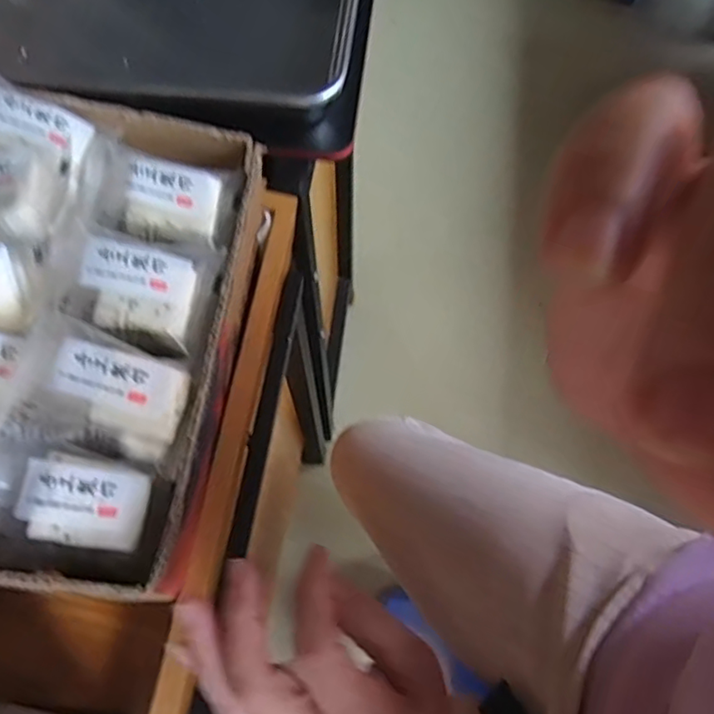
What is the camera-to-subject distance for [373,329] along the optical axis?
1269 mm

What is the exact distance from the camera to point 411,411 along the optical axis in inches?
50.88

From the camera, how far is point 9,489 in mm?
314

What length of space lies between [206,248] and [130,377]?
0.100 m

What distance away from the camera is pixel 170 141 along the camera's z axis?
0.408m

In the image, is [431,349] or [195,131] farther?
[431,349]

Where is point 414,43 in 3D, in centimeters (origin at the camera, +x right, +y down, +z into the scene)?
(17.9, -96.9, 186.7)

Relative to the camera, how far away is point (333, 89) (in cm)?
48.3

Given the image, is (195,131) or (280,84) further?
(280,84)

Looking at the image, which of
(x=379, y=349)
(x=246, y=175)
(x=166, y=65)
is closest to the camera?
(x=246, y=175)

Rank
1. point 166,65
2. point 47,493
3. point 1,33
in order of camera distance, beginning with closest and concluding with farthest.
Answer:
point 47,493 → point 1,33 → point 166,65

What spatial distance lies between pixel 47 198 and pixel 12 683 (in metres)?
0.299

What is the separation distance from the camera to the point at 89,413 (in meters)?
0.315

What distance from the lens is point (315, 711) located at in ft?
0.840

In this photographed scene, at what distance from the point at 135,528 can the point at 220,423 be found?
96 mm

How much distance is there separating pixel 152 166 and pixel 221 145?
0.173ft

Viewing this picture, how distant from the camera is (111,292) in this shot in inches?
13.62

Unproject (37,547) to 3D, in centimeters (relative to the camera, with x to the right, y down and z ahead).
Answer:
(-16.2, 9.7, 30.7)

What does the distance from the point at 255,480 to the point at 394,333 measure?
0.839 meters

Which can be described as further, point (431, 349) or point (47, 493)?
point (431, 349)

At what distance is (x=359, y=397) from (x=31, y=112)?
94.1 cm

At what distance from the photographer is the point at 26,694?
0.377 m

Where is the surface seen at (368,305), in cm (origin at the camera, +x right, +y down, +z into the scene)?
(2.3, -10.7, 125.9)
